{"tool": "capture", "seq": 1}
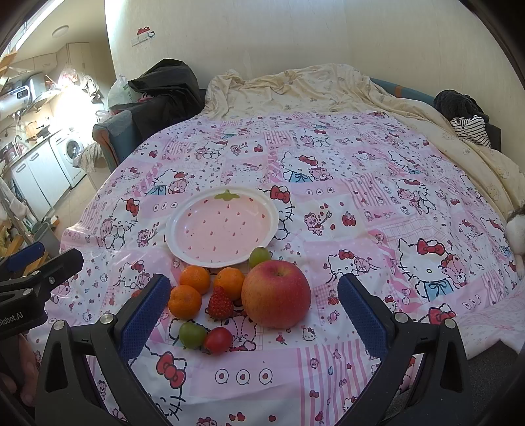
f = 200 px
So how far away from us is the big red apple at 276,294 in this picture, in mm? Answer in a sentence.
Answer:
It's roughly 196 mm from the lens.
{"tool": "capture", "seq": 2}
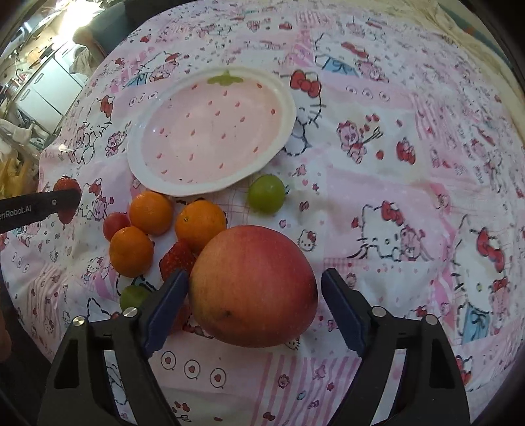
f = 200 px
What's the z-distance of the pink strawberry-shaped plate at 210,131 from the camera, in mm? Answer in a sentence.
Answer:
That's 220 mm.
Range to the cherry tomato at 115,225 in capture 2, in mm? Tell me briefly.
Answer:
Around 172 mm.
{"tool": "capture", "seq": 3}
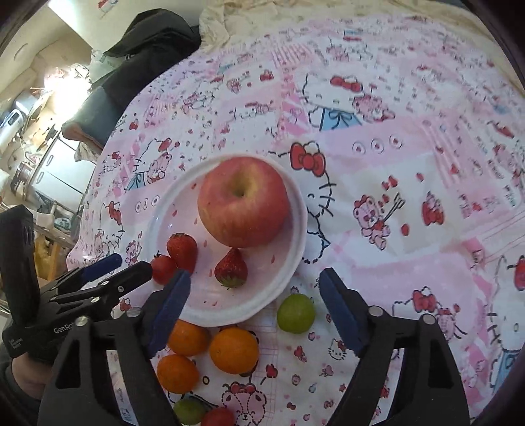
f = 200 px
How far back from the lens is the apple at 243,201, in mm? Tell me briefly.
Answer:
Maybe 157 mm.
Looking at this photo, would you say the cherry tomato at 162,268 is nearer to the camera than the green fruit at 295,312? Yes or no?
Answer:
No
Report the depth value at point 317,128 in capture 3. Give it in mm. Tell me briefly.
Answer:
Around 209 mm.
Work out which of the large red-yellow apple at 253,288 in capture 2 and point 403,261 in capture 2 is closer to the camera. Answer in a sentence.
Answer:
The large red-yellow apple at 253,288 in capture 2 is nearer.
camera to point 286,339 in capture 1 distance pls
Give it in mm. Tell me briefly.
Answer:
Depth: 195 mm.
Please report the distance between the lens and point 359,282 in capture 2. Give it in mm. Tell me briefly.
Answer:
131 mm or so.
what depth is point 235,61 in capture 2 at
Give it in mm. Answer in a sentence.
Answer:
Its depth is about 235 mm.
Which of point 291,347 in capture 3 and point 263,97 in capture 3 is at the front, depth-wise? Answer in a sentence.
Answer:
Point 291,347 in capture 3 is in front.
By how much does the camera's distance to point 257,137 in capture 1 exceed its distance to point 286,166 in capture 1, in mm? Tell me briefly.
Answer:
Looks like 160 mm.
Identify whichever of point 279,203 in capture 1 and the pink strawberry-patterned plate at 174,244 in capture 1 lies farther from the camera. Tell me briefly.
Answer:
Point 279,203 in capture 1, by depth.
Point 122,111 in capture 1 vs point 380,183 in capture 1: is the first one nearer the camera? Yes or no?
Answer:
No
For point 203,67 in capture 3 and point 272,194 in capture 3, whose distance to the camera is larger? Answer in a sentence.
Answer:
Point 203,67 in capture 3 is the farther one.
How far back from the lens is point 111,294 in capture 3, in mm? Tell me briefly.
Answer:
115 mm.
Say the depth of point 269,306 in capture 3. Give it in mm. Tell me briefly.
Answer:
170 mm, roughly.
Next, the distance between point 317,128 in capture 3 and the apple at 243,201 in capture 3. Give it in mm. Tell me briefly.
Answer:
132 mm
